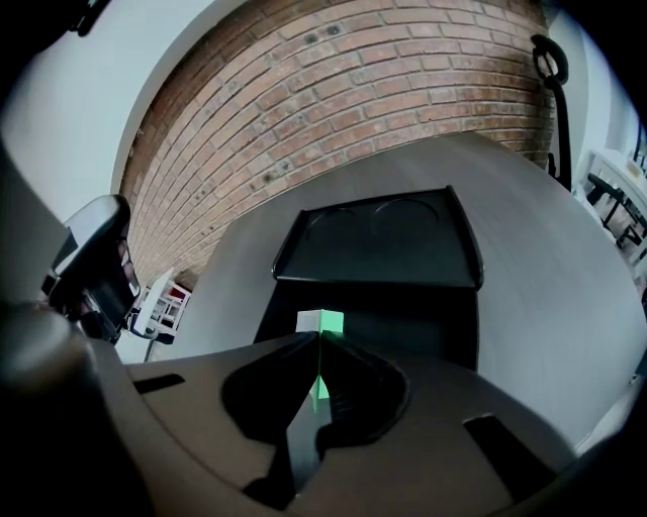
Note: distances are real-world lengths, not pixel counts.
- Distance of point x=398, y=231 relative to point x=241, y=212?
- 0.734 m
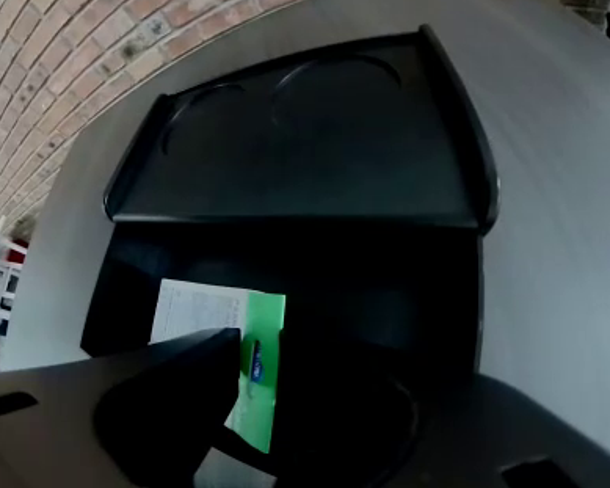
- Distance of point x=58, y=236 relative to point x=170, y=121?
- 0.380 m
